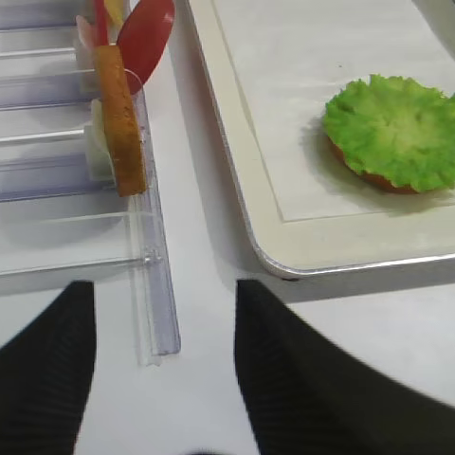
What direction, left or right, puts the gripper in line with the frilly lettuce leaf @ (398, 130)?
Right
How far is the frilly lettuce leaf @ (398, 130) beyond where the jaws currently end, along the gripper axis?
9.7 in
